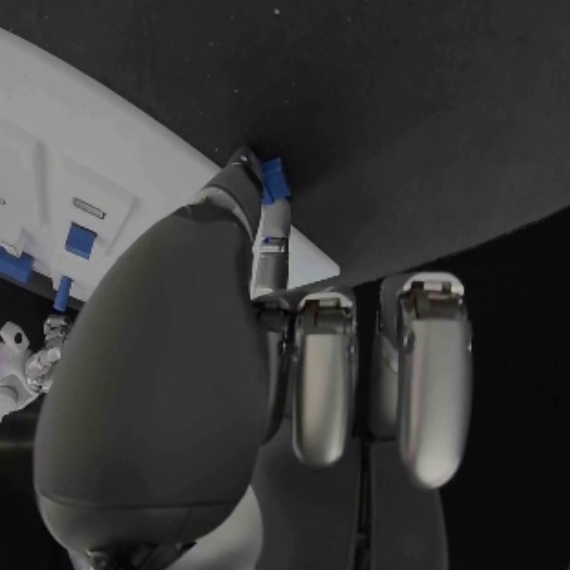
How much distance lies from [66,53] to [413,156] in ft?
0.558

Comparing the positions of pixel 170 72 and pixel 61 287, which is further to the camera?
pixel 61 287

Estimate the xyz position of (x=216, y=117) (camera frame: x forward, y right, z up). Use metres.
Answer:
(0.099, -0.029, 0.062)

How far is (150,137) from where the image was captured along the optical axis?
100 mm

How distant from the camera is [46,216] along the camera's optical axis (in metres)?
0.144

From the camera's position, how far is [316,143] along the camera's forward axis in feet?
0.369

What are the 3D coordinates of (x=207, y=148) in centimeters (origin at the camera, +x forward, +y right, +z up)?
(11.3, -3.8, 5.6)

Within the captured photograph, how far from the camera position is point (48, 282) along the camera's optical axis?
0.346 m

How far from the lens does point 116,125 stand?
0.090 metres

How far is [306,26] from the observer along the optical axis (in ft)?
0.226

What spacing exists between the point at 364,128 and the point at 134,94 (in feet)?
0.350

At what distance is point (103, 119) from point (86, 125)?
1.2 cm

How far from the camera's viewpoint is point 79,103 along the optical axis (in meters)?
0.075

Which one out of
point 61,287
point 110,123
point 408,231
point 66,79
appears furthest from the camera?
point 61,287

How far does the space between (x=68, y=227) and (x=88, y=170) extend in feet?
0.245

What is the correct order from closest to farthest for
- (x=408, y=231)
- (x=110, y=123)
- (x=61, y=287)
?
(x=110, y=123)
(x=408, y=231)
(x=61, y=287)

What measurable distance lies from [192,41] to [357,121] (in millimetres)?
75

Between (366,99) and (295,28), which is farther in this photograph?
(366,99)

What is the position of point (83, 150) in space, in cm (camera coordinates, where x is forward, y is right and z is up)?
(9.7, -11.0, 6.1)

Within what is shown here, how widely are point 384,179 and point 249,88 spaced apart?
84 mm

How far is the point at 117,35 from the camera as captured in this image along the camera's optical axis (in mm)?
59

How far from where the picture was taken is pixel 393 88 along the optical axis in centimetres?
8.7

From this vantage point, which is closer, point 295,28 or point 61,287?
point 295,28
